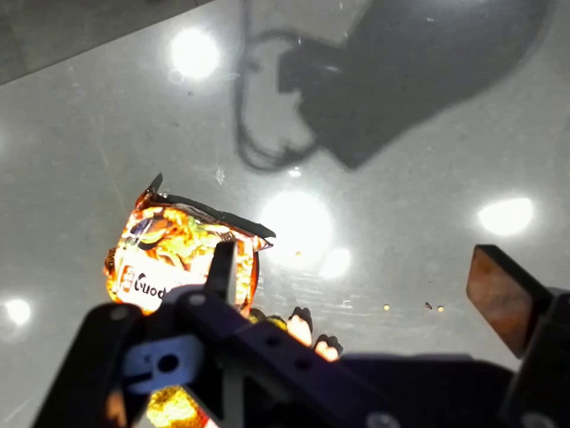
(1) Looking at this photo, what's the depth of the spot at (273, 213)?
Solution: 476 mm.
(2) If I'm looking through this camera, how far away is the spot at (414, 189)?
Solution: 459 mm.
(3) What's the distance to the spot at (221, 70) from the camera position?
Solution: 458 mm.
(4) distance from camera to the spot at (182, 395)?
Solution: 456 mm.
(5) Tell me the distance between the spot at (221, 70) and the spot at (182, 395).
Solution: 345 mm.
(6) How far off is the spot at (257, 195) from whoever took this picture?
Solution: 475 mm.
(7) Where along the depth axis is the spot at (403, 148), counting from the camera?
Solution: 453 mm.
